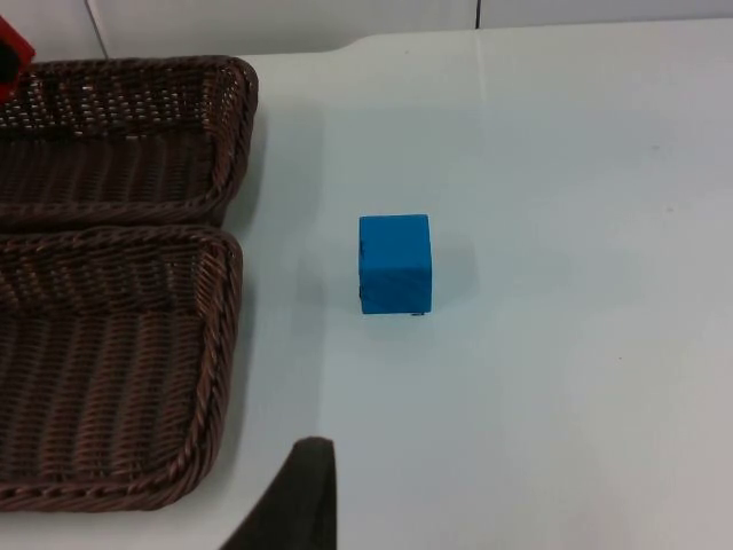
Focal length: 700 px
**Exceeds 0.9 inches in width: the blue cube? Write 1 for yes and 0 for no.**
1

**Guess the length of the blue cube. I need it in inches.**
Approx. 2.6 inches.

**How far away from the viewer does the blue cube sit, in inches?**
Approx. 17.8 inches.

